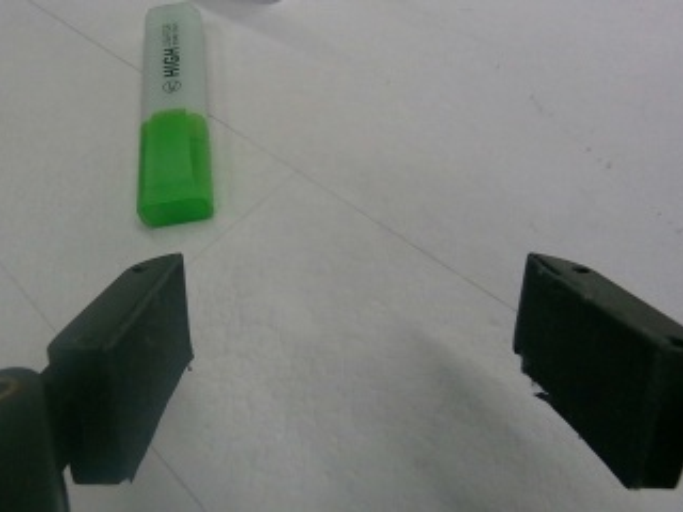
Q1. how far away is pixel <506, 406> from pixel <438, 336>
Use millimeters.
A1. Around 25 millimetres

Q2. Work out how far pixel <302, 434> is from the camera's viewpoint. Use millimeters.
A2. Around 119 millimetres

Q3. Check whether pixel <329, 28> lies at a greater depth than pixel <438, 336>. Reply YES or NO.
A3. YES

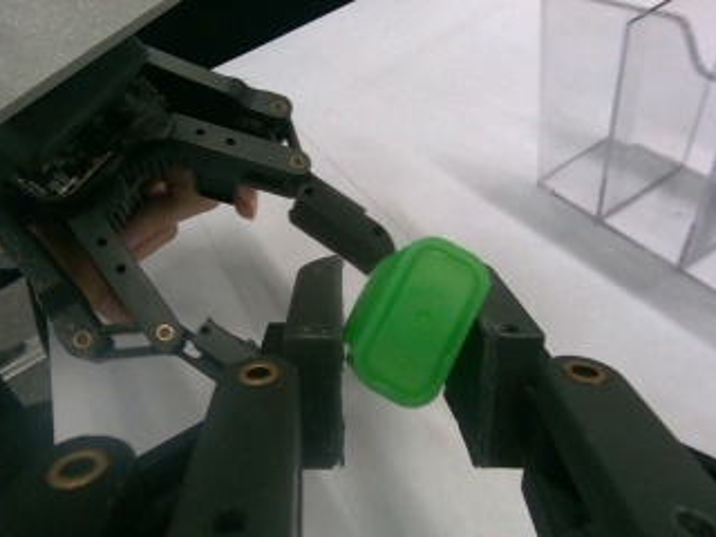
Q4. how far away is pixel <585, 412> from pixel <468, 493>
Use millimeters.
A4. Around 123 millimetres

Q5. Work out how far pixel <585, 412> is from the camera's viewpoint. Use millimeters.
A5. Around 62 millimetres

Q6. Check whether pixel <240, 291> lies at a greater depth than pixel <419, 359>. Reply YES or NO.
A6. YES

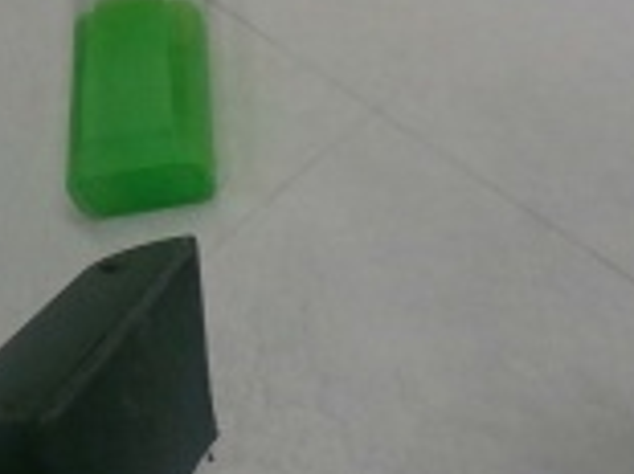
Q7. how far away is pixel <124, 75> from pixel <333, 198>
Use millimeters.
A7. Around 42 millimetres

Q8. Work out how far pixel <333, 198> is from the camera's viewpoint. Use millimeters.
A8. Around 161 millimetres

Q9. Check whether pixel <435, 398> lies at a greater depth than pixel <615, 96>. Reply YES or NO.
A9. NO

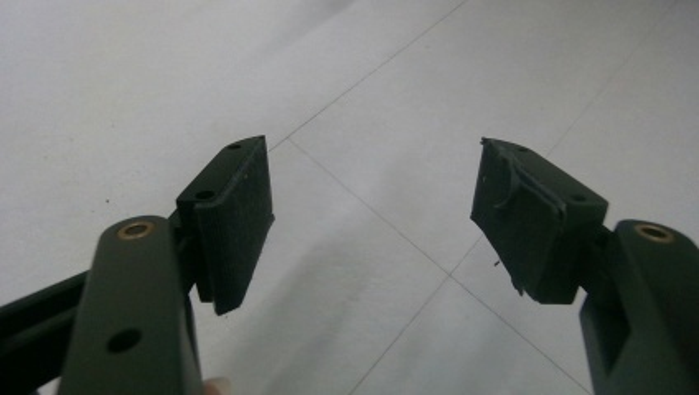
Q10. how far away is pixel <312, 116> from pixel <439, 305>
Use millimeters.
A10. Around 103 millimetres

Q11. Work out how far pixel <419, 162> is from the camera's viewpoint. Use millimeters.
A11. Around 161 millimetres

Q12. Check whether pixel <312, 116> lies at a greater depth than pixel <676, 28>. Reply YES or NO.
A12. NO

